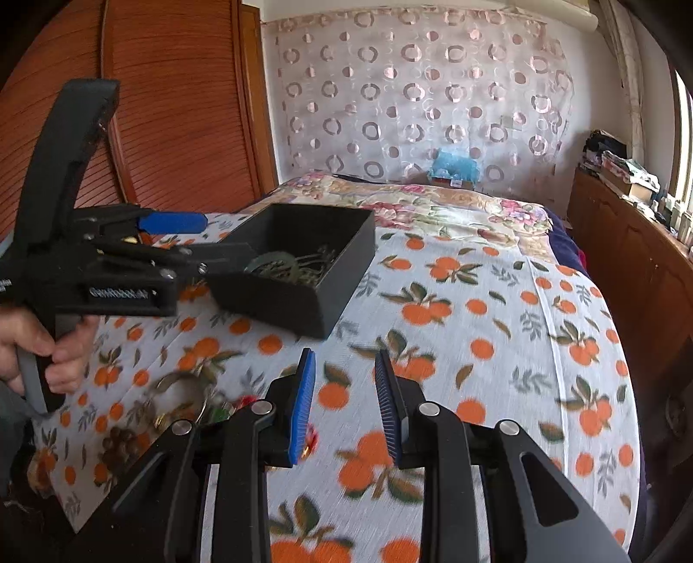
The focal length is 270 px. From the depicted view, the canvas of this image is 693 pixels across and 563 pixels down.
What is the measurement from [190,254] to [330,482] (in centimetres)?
14.7

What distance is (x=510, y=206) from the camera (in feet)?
3.507

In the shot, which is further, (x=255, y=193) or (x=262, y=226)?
(x=255, y=193)

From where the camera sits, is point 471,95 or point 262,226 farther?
point 471,95

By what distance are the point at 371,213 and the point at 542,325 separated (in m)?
0.195

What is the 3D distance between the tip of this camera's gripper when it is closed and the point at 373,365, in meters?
0.063

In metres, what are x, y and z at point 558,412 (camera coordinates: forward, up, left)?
(0.132, -0.087, -0.155)

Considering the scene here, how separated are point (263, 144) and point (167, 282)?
2.292 metres

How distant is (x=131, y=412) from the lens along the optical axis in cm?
15.3

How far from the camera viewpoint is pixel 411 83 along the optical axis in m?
1.414

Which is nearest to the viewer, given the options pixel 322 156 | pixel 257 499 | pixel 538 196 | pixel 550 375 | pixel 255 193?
pixel 257 499

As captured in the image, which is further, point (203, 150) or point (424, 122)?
point (424, 122)

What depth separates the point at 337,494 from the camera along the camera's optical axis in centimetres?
11.9

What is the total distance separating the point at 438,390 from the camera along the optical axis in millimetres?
165

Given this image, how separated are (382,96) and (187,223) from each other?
196.4 cm

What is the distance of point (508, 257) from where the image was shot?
0.268m

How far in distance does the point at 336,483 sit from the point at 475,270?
23.9 centimetres

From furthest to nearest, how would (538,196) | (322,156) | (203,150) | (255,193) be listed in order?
(322,156)
(538,196)
(255,193)
(203,150)

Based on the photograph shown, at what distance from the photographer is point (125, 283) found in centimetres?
8.3

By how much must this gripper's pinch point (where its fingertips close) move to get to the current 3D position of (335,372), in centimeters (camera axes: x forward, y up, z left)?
(5.6, -2.1, 0.8)

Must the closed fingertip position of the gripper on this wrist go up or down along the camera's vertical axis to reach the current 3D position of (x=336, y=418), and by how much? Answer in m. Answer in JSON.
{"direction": "down", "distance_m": 0.044}

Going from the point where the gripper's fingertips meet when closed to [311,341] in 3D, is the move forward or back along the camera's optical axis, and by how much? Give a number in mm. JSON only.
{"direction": "forward", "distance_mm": 80}

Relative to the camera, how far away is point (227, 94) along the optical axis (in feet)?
2.930

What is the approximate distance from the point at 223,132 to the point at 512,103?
5.933 feet

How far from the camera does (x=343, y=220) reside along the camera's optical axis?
0.882ft

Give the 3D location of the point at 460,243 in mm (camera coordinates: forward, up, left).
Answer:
(294, 58, -138)

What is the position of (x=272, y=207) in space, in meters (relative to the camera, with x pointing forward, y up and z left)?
(0.294, 0.099, 0.085)
